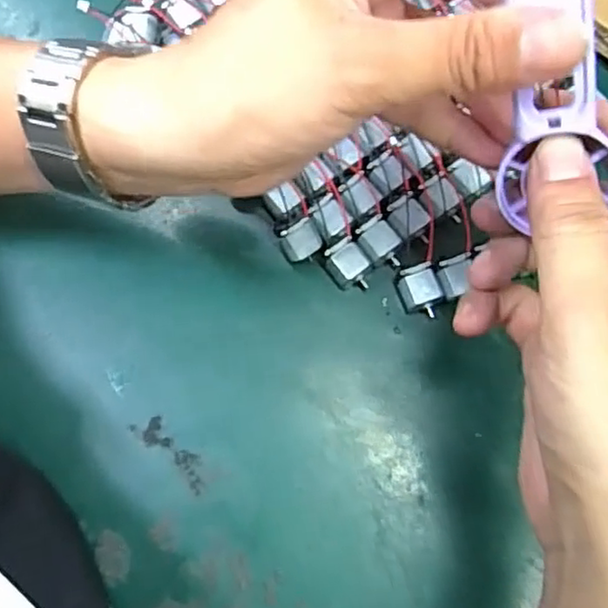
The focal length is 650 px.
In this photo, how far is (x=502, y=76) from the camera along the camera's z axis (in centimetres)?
19.0

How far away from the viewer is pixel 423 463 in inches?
12.37

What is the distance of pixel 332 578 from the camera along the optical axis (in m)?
0.299

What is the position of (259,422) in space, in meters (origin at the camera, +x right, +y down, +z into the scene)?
(-0.022, 0.058, 0.321)

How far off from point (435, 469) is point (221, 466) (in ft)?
0.339

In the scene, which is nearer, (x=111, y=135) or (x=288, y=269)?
(x=111, y=135)

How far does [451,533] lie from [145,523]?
0.475ft

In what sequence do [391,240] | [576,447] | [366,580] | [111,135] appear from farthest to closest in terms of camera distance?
[391,240]
[366,580]
[111,135]
[576,447]

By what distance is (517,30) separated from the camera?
0.603 feet

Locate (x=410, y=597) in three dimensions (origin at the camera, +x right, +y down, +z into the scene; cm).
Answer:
(4.8, 13.3, 29.3)

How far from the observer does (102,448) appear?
0.318 meters

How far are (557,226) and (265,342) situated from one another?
173 millimetres

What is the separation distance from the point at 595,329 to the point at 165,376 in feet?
0.696

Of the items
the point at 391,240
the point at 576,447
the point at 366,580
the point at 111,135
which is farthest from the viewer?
the point at 391,240

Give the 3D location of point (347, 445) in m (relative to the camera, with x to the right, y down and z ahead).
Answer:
(0.022, 0.069, 0.317)

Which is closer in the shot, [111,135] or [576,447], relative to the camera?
[576,447]

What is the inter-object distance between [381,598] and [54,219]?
25.6 centimetres

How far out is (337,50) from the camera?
0.187m

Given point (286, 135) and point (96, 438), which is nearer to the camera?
point (286, 135)

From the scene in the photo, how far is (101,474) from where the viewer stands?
314 mm

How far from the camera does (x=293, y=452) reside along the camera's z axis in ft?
1.039

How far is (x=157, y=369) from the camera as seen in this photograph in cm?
32.7

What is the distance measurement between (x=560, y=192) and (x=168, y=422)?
211 mm
